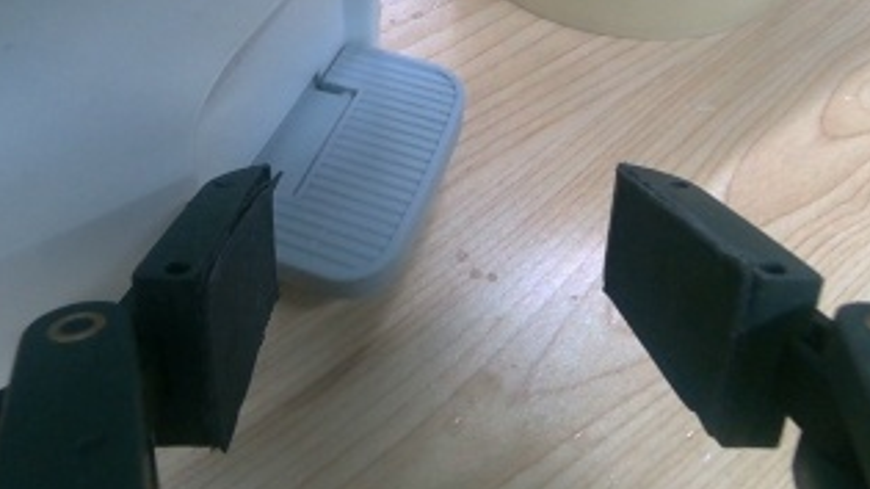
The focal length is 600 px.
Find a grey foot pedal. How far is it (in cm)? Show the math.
Location: (354, 153)
Opposite edges: (274, 135), (426, 202)
Apparent size = √((426 − 274)² + (202 − 135)²) = 166 px
True size ≈ 4.7 cm
Distance from the camera = focal length × true size / apparent size = 600 × 4.7 / 166 = 17.0 cm
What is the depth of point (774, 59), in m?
0.212
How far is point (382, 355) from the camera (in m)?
0.151
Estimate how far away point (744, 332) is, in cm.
7.0
